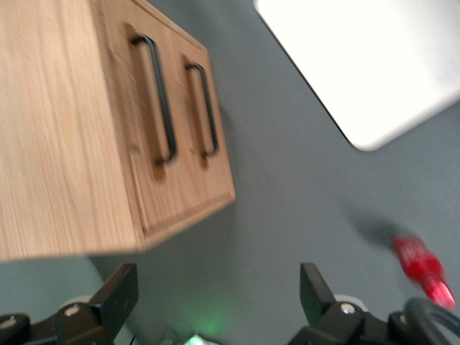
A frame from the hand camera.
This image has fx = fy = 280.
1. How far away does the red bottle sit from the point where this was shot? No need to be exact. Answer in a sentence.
The red bottle lies at roughly 0.45 metres from the camera.
